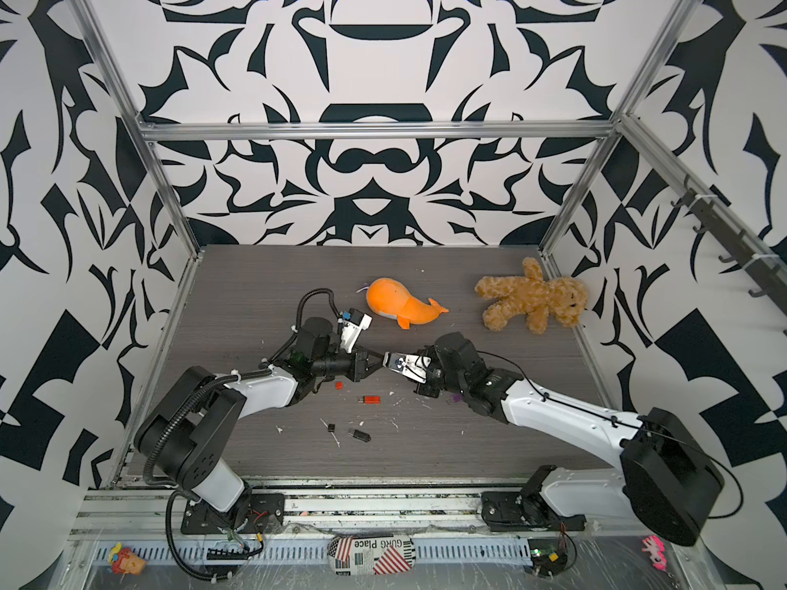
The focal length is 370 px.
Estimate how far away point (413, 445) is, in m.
0.849
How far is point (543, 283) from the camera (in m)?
1.038
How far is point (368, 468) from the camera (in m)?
0.816
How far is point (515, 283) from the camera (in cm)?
102.7
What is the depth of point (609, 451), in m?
0.463
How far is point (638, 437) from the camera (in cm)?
46.1
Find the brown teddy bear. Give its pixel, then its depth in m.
(539, 298), 1.017 m
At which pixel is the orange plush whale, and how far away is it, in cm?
(388, 296), 102.1 cm
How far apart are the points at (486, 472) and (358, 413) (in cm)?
30.5
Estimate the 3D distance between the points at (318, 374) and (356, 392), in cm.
20.3
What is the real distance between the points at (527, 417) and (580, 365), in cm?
52.9
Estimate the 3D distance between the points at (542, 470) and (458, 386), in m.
0.239
